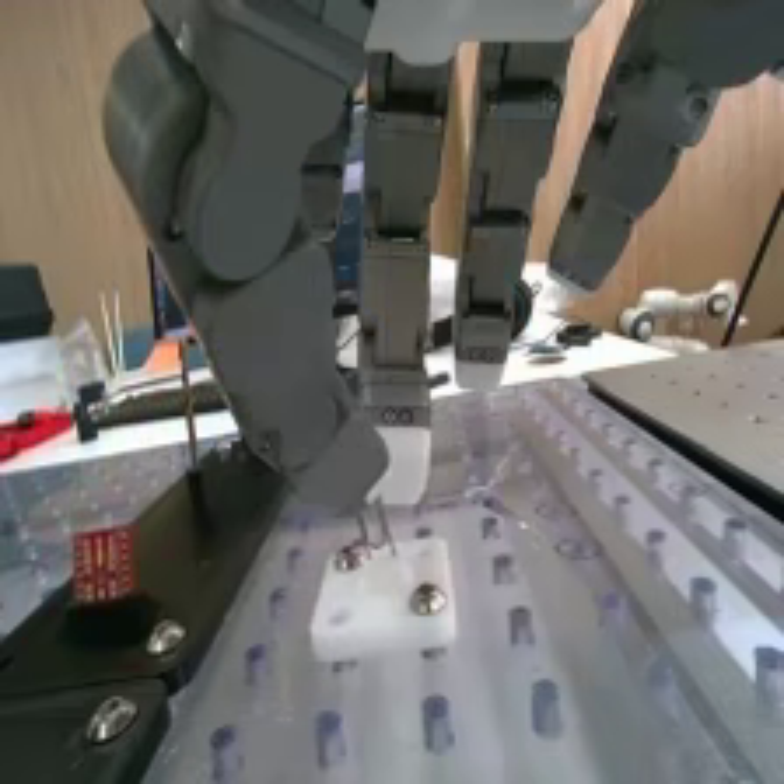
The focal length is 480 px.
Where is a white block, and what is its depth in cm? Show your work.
Pixel: (386, 617)
Opposite edges: (317, 609), (452, 589)
Size in the image = sqrt((452 - 317)**2 + (609 - 589)**2) = 136 px
Physical size ~ 3.9 cm
Distance = focal length * physical size / size in the image = 480 * 3.9 / 136 = 13.8 cm
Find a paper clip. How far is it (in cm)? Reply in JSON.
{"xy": [365, 526], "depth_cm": 19.2}
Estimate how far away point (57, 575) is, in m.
0.20
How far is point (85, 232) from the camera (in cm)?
266.0
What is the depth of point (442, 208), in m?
2.58
